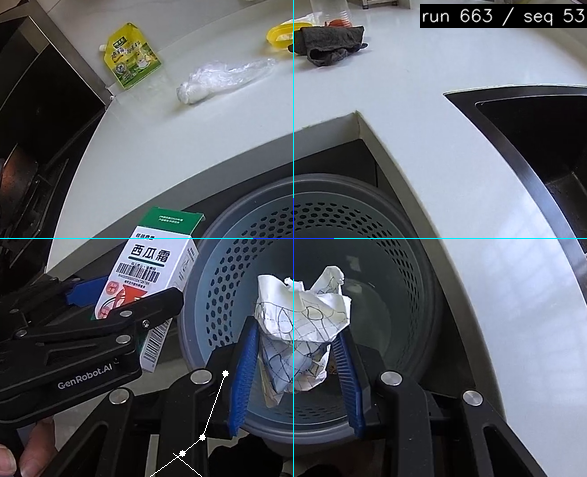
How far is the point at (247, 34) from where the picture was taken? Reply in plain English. Around 46.4 cm.
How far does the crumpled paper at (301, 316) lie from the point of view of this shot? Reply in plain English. Close to 10.9 cm.
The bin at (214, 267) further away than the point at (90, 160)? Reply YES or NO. NO
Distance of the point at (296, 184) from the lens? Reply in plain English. It's roughly 29.2 cm from the lens.
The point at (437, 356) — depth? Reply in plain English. It's roughly 18.3 cm from the lens.
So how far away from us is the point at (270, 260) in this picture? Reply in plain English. Around 39.3 cm.
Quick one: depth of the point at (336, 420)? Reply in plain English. Maybe 19.3 cm.
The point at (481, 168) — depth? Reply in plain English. It's roughly 17.0 cm from the lens.
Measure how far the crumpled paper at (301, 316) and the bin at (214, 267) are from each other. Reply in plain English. The distance is about 22.8 cm.
